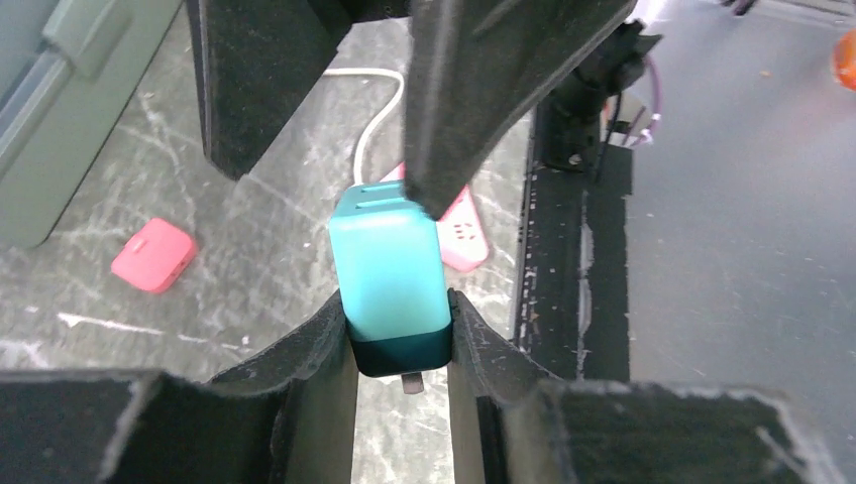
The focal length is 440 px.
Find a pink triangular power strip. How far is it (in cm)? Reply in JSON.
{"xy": [458, 226], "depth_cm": 44.7}
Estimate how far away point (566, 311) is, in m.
0.465
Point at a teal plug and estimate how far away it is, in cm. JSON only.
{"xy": [385, 242], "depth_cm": 10.3}
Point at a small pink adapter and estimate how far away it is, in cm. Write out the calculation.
Pixel: (152, 259)
Opposite edges: (133, 284), (177, 228)
Size in pixels = √((177 - 133)² + (284 - 228)²) = 71 px
True size ≈ 6.6 cm
Distance from the camera = focal length × true size / size in pixels = 440 × 6.6 / 71 = 40.9 cm
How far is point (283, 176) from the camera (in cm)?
48.5
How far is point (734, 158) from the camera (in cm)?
56.1
